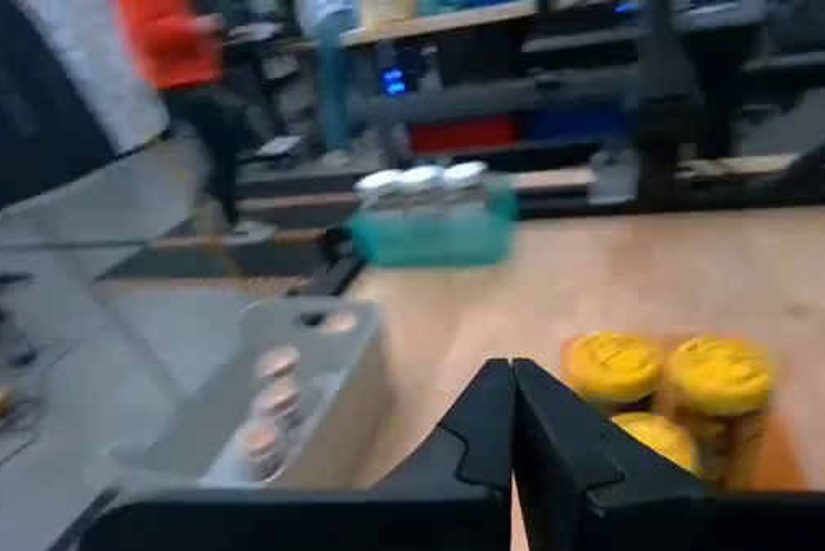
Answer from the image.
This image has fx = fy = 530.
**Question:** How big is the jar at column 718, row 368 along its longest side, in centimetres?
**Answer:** About 6.8 cm

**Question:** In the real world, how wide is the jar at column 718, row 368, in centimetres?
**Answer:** About 4.5 cm

